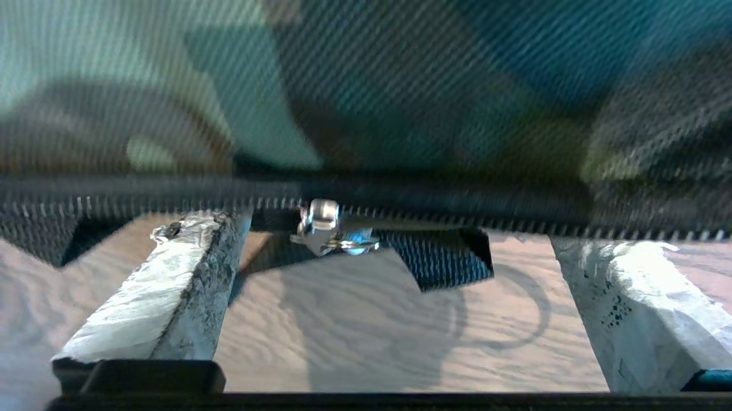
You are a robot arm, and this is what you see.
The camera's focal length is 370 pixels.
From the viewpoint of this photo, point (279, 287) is 0.275 m away.
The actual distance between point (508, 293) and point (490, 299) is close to 0.013 m.
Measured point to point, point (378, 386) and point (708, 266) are 0.240 m apart.
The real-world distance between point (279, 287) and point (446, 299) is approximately 0.121 m.
